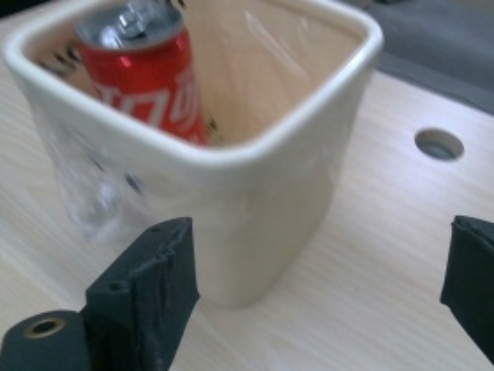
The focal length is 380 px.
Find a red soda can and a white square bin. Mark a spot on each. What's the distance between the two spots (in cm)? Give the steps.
Red soda can: at (133, 48), depth ≈ 18.0 cm
White square bin: at (286, 52), depth ≈ 27.3 cm
Gap across the image ≈ 8.2 cm
Depth gap = 27.3 − 18.0 = 9.3 cm
Straight-line distance = √(gap across the image² + depth gap²) = √(8.2² + 9.3²) = 12.4 cm
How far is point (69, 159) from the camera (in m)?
0.198
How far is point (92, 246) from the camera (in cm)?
28.9
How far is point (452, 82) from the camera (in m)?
1.632
